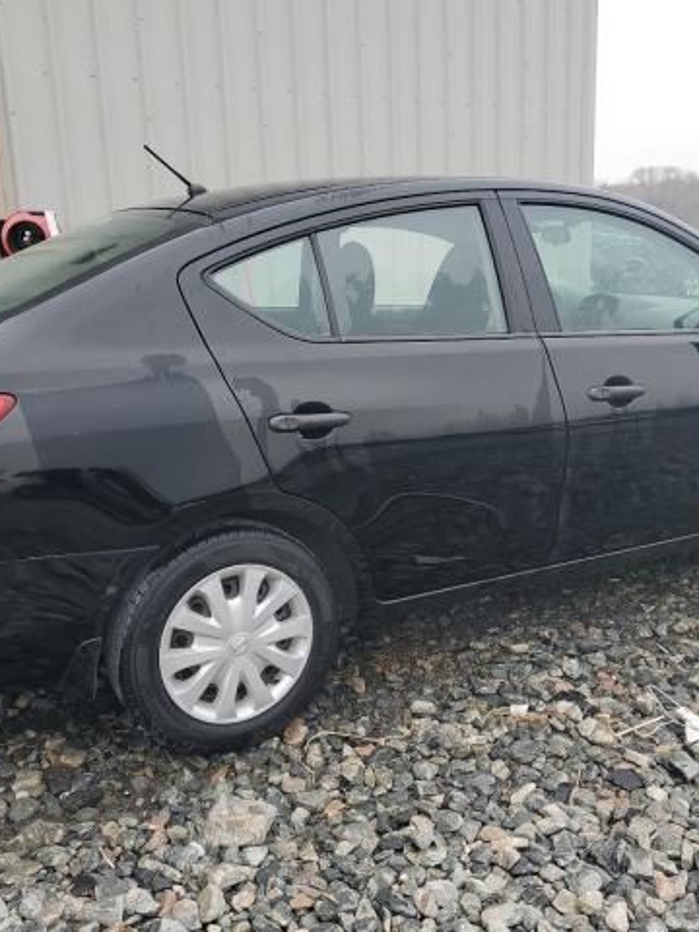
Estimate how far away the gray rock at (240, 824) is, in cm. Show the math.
Edge pixels: (205, 821), (274, 821)
Real span ≈ 16.9 cm
Span in the image = 274 - 205 = 69 px
Focal length ≈ 900 px
Distance from the camera = focal length * real span / span in the image = 900 * 16.9 / 69 = 220.4 cm
